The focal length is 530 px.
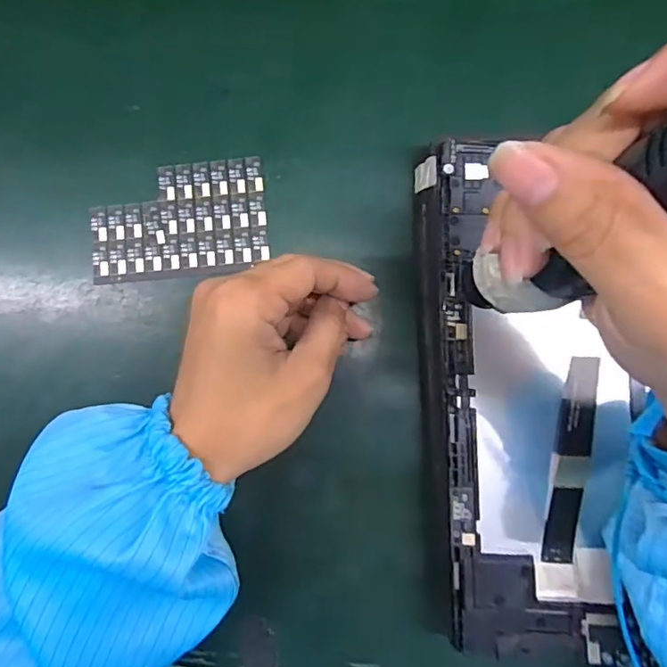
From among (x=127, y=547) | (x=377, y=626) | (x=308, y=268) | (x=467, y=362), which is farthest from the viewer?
(x=377, y=626)

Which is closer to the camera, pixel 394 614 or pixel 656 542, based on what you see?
pixel 656 542

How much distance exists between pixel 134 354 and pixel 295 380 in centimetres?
10.8

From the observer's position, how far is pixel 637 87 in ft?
0.433

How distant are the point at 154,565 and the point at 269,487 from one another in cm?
8.6

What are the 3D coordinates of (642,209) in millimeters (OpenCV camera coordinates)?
(71, -31, 136)

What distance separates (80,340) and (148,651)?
15.1 cm

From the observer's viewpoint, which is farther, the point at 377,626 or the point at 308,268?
the point at 377,626

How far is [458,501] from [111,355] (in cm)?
19.1

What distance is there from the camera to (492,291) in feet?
0.692

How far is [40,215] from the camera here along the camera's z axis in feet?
0.910

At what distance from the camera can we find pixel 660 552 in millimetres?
219

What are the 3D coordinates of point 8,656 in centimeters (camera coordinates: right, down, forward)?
(-13.4, 13.1, 21.1)

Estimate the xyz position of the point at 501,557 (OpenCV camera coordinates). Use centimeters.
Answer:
(7.3, 10.0, 27.4)

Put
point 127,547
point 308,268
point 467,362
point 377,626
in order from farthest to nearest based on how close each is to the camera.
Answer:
1. point 377,626
2. point 467,362
3. point 308,268
4. point 127,547

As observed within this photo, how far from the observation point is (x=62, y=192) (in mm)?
279

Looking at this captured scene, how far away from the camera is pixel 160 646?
9.17 inches

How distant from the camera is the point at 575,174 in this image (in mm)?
139

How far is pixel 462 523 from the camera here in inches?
10.75

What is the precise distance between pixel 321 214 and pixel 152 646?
0.223 metres

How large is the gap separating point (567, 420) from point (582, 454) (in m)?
0.016

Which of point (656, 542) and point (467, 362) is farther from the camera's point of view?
point (467, 362)

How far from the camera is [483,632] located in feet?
0.894
